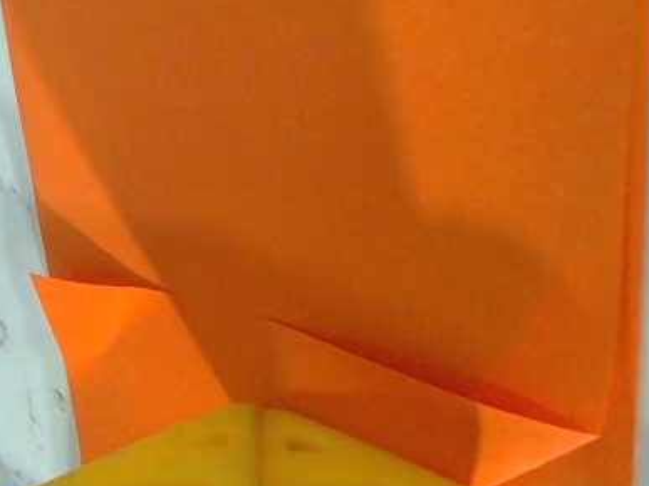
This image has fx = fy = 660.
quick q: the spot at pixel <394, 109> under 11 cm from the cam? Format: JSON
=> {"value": true}
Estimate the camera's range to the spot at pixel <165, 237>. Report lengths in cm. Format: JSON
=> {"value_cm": 10.0}
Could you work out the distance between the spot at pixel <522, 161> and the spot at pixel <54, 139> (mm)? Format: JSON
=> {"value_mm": 81}
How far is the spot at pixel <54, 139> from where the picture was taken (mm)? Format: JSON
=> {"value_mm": 110}
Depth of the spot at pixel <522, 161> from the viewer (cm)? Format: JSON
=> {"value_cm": 6.3}
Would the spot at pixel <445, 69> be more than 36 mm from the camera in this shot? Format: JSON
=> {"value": true}
